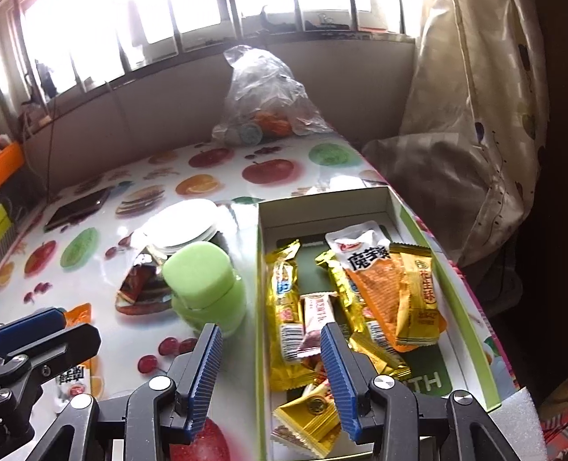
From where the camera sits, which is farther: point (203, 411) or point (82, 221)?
point (82, 221)

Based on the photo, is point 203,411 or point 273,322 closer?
point 203,411

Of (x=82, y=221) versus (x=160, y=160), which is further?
(x=160, y=160)

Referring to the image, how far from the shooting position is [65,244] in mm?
360

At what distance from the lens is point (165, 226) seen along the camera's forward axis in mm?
242

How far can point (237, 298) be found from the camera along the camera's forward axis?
203 mm

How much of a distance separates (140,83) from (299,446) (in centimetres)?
71.7

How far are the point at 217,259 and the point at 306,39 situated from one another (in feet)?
1.931

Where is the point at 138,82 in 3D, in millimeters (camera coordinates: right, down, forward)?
(-336, -366, 518)

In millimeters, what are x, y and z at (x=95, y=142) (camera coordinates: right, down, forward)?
(-481, -245, 562)

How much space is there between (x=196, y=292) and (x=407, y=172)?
1.791ft

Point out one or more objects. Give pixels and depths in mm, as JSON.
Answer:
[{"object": "green cardboard box", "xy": [323, 210], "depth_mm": 299}]

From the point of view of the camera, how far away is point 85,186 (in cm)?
55.0

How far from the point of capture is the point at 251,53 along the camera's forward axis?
419 millimetres

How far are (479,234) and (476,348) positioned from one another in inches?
16.75

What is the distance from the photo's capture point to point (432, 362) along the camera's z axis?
161 mm

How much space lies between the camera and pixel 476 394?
0.407ft

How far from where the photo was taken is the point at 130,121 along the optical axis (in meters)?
0.564
